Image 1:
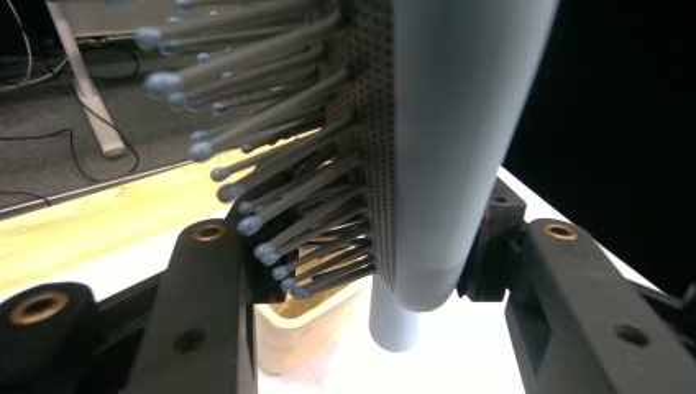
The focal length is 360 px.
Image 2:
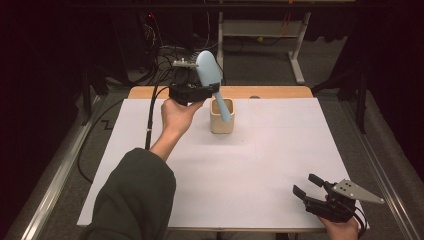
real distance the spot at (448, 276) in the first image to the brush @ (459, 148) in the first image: 4 centimetres
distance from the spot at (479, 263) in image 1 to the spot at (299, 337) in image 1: 17 centimetres
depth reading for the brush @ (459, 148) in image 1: 5 centimetres
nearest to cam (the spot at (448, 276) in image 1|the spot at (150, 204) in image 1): the spot at (448, 276) in image 1
